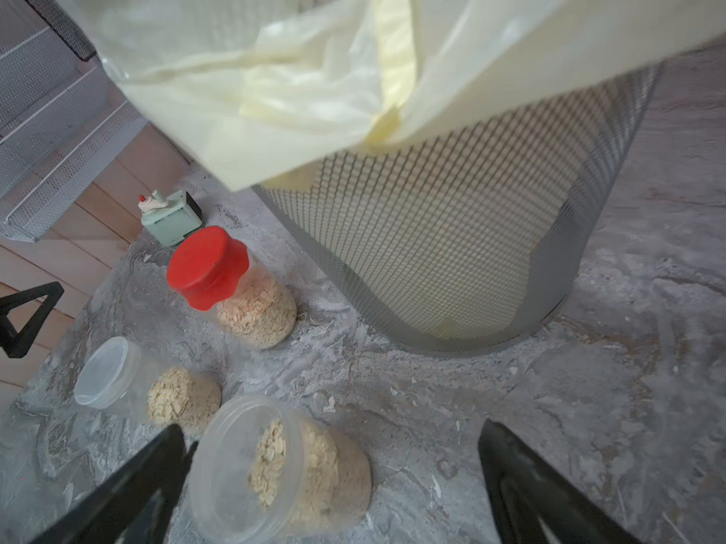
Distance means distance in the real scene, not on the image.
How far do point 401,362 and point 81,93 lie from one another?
2.323 feet

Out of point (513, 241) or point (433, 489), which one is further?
point (433, 489)

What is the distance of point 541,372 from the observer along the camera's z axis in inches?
9.62

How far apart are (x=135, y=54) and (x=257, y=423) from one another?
17.3cm

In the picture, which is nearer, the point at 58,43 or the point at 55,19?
the point at 55,19

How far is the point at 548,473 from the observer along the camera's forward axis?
0.247 ft

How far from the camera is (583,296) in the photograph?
264mm

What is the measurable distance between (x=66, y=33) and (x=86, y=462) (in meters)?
0.60

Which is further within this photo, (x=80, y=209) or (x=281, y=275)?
(x=80, y=209)

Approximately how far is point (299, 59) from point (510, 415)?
0.833 feet

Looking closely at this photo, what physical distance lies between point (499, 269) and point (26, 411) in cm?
69.9

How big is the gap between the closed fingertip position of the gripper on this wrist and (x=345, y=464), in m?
0.13

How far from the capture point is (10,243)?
19.77 inches

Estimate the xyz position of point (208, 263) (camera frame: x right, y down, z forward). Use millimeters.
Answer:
(-130, -7, 246)

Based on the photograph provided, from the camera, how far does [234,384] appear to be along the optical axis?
0.33 meters

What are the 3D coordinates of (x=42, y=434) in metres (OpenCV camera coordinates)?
(-0.460, 0.218, 0.401)

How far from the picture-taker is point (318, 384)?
0.30 meters

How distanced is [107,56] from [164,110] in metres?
0.03

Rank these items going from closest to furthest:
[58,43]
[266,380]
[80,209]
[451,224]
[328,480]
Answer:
[451,224] → [328,480] → [266,380] → [58,43] → [80,209]

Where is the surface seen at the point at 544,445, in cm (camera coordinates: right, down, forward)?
(12.3, 11.1, 22.1)

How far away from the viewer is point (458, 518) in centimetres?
21.5

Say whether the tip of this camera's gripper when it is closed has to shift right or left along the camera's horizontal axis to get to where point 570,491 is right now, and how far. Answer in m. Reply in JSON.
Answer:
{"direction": "right", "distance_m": 0.052}

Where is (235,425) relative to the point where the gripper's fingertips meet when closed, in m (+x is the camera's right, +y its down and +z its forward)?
(-0.070, 0.037, 0.083)

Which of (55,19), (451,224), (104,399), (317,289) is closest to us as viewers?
(451,224)

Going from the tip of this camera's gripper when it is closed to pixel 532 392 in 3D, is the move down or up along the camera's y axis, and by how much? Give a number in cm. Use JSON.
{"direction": "down", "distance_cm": 3.4}

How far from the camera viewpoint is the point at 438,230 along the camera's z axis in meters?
0.15

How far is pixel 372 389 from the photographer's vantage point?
10.98 inches
